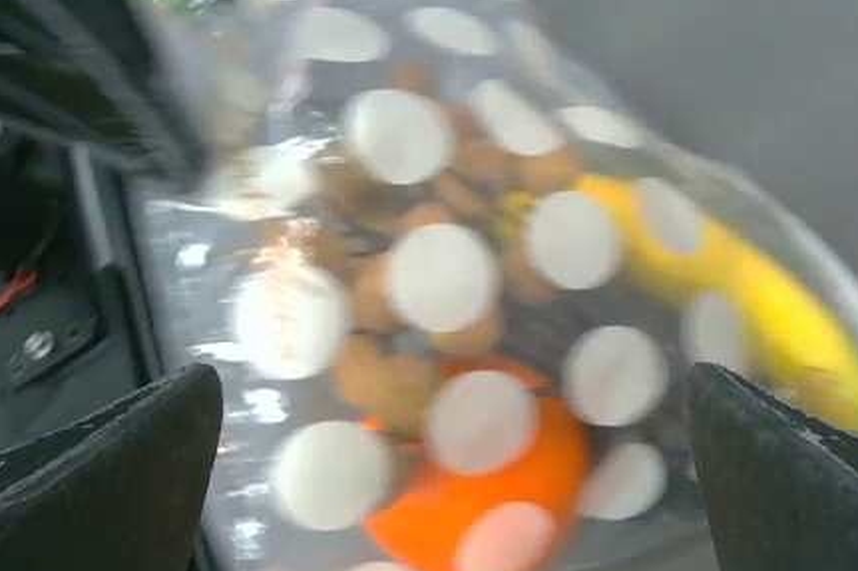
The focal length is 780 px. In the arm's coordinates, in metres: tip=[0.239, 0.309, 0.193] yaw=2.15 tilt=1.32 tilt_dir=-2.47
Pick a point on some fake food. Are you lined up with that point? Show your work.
Fake food: pixel (472, 508)
Where the gripper would land if lowered straight down: (541, 455)
Gap right in the picture: about -0.018 m
Gap up in the picture: about -0.013 m
Picture right, in the arm's axes = (cos(yaw), sin(yaw)) = (cos(2.15), sin(2.15)) = (-0.547, 0.837)
Picture up, in the arm's axes = (-sin(yaw), cos(yaw)) = (-0.837, -0.547)
Move = gap right * picture right + gap up * picture up = -0.018 * (-0.547, 0.837) + (-0.013) * (-0.837, -0.547) = (0.021, -0.008) m
Target = tip + move = (0.239, 0.309) + (0.021, -0.008) = (0.260, 0.301) m
Length of the move = sqrt(0.021^2 + (-0.008)^2) = 0.022 m
Lined up (within 0.02 m)? 0.022 >= 0.02, so no
